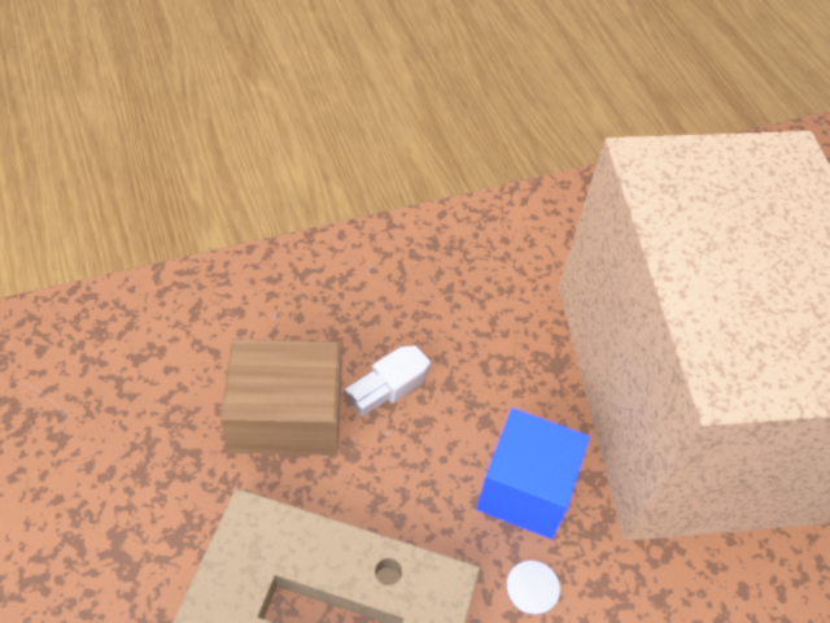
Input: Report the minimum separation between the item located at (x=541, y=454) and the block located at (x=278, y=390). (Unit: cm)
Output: 5.9
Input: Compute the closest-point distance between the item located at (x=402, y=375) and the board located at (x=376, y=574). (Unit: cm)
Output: 5.0
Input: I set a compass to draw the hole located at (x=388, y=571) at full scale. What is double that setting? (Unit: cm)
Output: 1.0
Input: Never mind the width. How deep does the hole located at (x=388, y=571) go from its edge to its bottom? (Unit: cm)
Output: 1.0
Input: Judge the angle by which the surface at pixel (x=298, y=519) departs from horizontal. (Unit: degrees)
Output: 0
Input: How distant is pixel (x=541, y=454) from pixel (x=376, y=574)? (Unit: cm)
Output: 7.5
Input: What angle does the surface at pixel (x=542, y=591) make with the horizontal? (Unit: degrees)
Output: 0
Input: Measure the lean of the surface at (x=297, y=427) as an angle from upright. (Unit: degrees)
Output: 1
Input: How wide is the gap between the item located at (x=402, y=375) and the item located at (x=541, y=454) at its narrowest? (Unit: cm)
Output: 4.2
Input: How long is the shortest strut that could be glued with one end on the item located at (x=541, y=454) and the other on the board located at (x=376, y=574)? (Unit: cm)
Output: 2.6
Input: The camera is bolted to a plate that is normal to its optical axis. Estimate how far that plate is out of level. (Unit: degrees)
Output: 36
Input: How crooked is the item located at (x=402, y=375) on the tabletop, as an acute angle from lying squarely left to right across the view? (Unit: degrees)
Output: 38
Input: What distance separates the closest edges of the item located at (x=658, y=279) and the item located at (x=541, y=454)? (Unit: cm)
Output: 1.3
